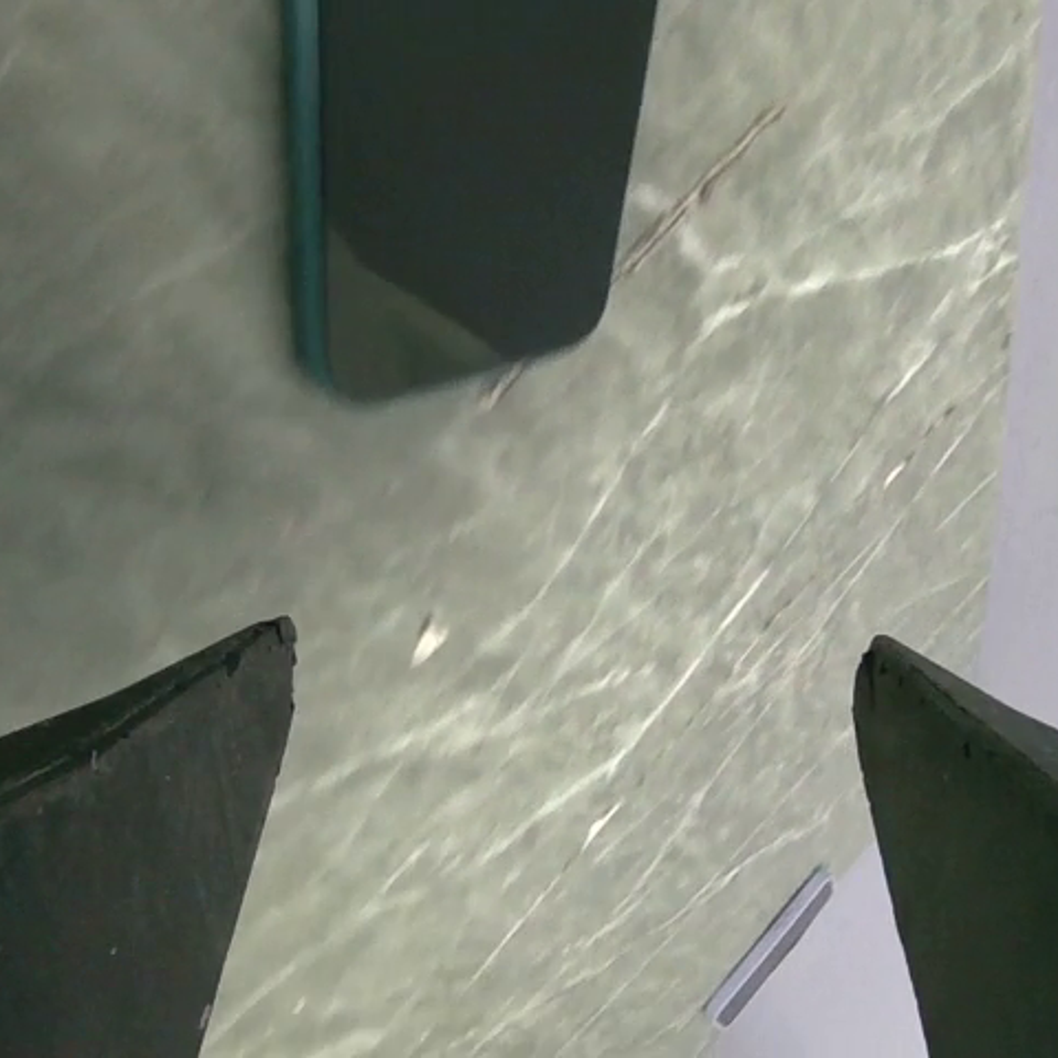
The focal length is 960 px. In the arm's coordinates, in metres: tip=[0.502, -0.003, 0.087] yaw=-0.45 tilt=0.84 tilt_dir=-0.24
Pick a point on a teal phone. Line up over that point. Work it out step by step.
Teal phone: at (461, 100)
Going straight down, the gripper lands at: (319, 460)
Gap right in the image ≈ 0.036 m
Gap up in the image ≈ 0.061 m
Image right, in the arm's axes = (cos(yaw), sin(yaw)) = (cos(-0.45), sin(-0.45)) = (0.900, -0.435)
Image up, in the arm's axes = (-sin(yaw), cos(yaw)) = (0.435, 0.900)
Move = gap right × image right + gap up × image up = 0.036 × (0.900, -0.435) + 0.061 × (0.435, 0.900) = (0.059, 0.039) m
New position = tip + move = (0.502, -0.003) + (0.059, 0.039) = (0.561, 0.036) m
Distance to move = √(0.059² + 0.039²) = 0.071 m
Lined up before the move (within 0.02 m)? 0.071 ≥ 0.02, so no
